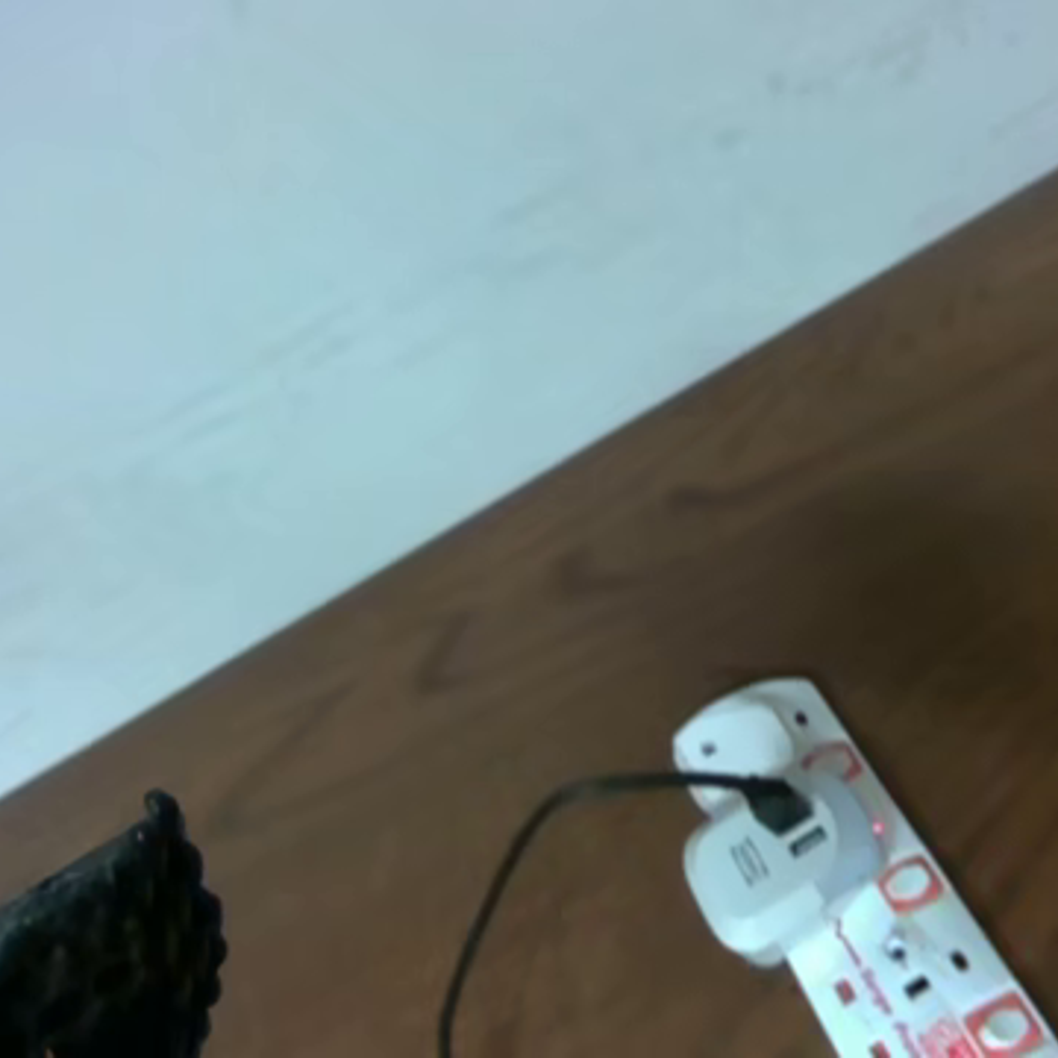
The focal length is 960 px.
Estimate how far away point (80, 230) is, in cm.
39.1
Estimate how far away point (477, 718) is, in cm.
49.0
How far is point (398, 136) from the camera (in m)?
0.414
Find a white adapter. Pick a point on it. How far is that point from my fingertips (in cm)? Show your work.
Where the fingertips would meet: pixel (644, 874), depth ≈ 9.5 cm
White adapter: pixel (777, 871), depth ≈ 33.3 cm
Forward = object depth − fingertip depth = 33.3 − 9.5 = 23.8 cm
Right of the fingertips ≈ 4.6 cm
Down from the fingertips ≈ 8.6 cm
Total distance = √(forward² + right² + down²) = √(23.8² + 4.6² + 8.6²) = 25.7 cm
